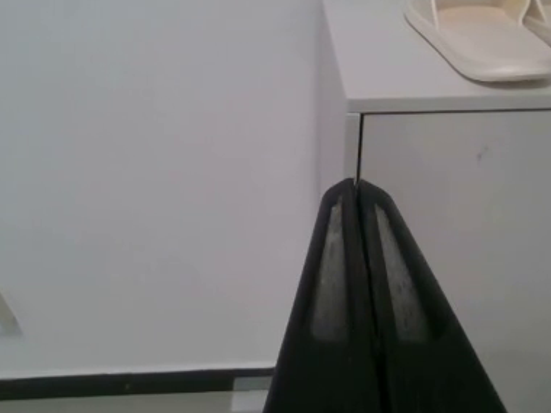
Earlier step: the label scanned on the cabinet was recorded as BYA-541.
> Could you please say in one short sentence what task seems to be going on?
The gripper seems to be approaching the edge of a white cabinet door, perhaps to open it.
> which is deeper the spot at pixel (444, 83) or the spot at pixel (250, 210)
the spot at pixel (250, 210)
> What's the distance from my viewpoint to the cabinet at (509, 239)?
39.0 centimetres
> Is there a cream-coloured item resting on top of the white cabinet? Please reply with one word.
Yes
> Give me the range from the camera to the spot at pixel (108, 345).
93.4 centimetres
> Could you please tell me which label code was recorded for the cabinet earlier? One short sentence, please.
The label code recorded for the cabinet was BYA-541.
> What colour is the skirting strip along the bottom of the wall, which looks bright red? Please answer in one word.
Black
